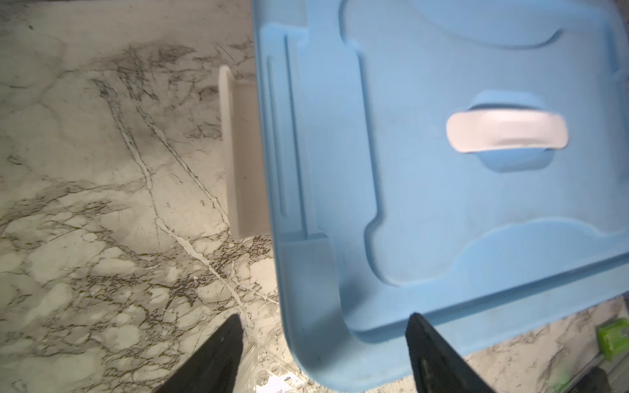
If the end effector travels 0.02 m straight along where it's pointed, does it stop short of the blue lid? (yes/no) yes
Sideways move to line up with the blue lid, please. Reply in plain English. Probably 0.10 m to the right.
